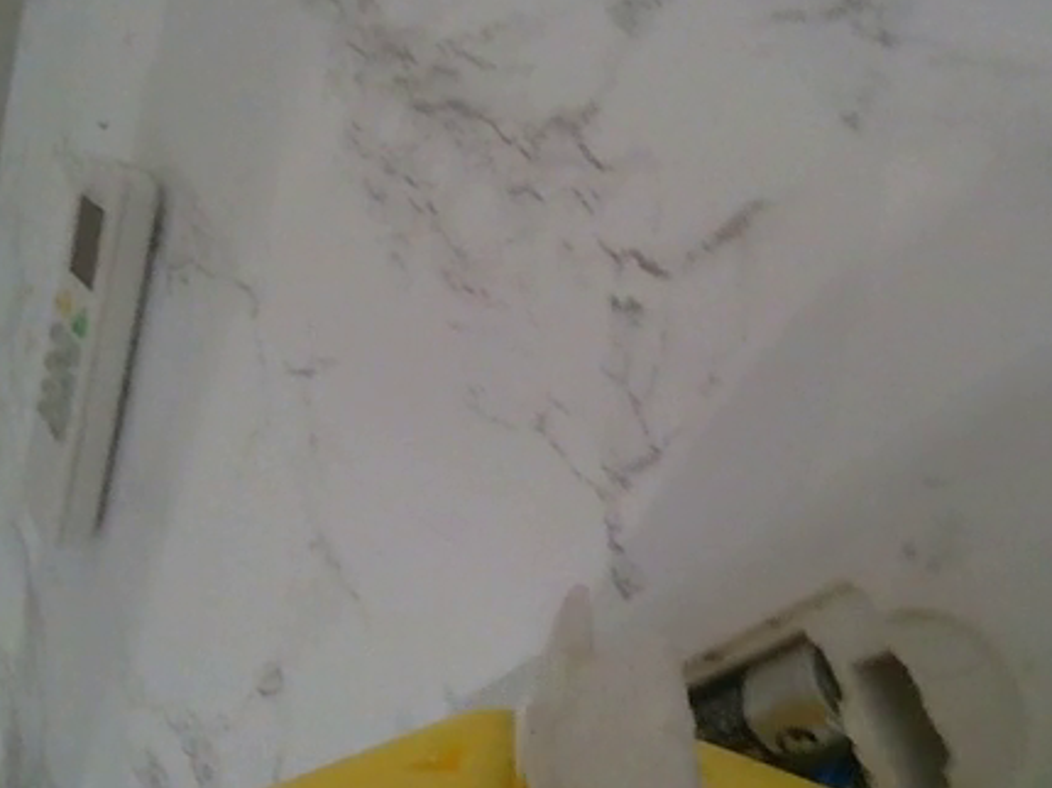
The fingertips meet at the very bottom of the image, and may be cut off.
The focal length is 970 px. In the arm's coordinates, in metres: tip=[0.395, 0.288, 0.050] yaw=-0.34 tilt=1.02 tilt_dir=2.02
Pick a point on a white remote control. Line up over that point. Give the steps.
White remote control: at (91, 343)
Going straight down, the gripper lands at: (762, 733)
Error right in the image ≈ -0.247 m
Error up in the image ≈ 0.096 m
Image right, in the arm's axes = (cos(yaw), sin(yaw)) = (cos(-0.34), sin(-0.34)) = (0.943, -0.333)
Image up, in the arm's axes = (-sin(yaw), cos(yaw)) = (0.333, 0.943)
Move = error right * image right + error up * image up = -0.247 * (0.943, -0.333) + 0.096 * (0.333, 0.943) = (-0.201, 0.173) m
New position = tip + move = (0.395, 0.288) + (-0.201, 0.173) = (0.194, 0.461) m
Distance to move = sqrt((-0.201)^2 + 0.173^2) = 0.265 m
Already lined up (within 0.02 m)? 0.265 >= 0.02, so no
